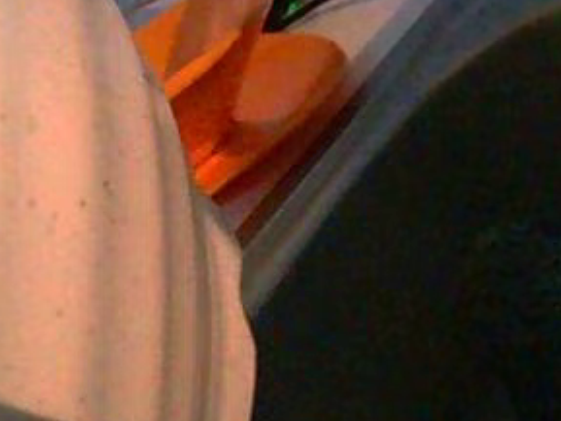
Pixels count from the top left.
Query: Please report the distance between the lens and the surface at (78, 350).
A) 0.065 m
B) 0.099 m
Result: A) 0.065 m
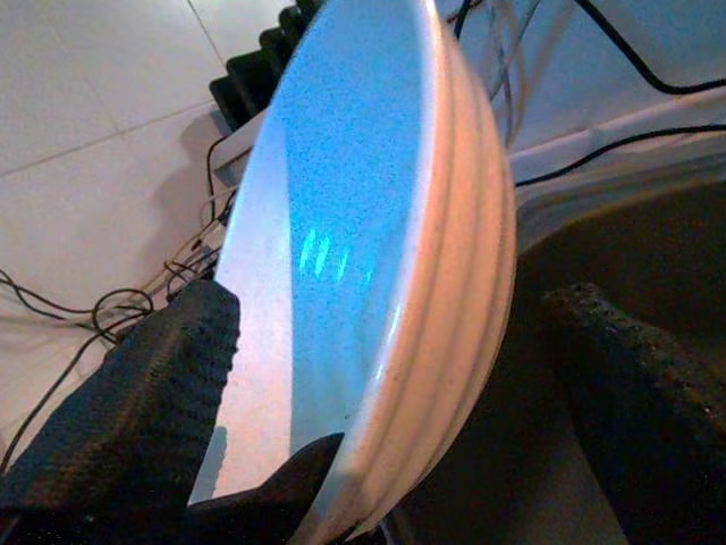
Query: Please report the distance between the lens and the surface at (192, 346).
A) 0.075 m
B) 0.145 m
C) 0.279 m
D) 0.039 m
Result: A) 0.075 m
